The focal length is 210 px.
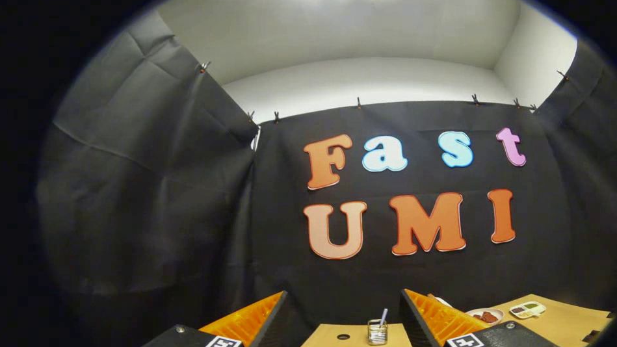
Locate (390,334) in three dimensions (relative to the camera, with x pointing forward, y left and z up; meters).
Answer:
(0.559, -0.297, -0.721)

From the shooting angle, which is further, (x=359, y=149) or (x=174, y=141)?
(x=359, y=149)

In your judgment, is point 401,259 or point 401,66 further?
point 401,66

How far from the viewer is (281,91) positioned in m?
2.424

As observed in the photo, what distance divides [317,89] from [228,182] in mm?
1801

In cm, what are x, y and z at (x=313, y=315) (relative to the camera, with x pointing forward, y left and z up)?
(79.6, 1.0, -75.9)

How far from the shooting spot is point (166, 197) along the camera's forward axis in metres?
0.610

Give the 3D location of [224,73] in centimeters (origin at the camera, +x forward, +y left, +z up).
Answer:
(256.3, 125.1, 168.0)

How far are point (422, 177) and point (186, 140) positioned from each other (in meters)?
1.074

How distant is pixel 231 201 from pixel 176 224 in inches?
14.64

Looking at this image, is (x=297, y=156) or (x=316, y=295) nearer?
(x=316, y=295)

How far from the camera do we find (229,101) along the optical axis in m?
1.058

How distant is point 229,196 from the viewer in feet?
3.197

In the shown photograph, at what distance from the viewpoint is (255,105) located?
95.85 inches

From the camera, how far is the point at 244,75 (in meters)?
2.684

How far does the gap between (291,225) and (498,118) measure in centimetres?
153.2

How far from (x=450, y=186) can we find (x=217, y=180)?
110.4 centimetres

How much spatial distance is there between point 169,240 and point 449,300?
46.42 inches

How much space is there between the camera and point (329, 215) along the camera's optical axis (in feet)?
3.243

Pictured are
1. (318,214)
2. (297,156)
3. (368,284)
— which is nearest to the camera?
(368,284)

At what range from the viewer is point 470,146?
0.934 meters

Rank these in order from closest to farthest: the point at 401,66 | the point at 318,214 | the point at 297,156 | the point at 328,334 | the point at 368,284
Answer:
1. the point at 328,334
2. the point at 368,284
3. the point at 318,214
4. the point at 297,156
5. the point at 401,66

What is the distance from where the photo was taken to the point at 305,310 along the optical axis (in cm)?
81.5
